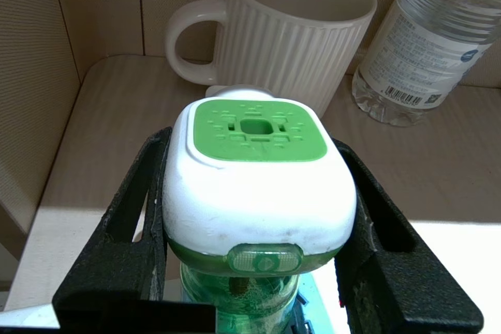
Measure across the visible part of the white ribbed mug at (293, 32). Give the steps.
Physical size ~ 11.1 cm
Edge pixels: (185, 4), (357, 49)
Size in the image = sqrt((357 - 185)**2 + (49 - 4)**2) = 178 px
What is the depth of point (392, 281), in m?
0.071
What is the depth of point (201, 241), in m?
0.081
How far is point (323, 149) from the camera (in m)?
0.091
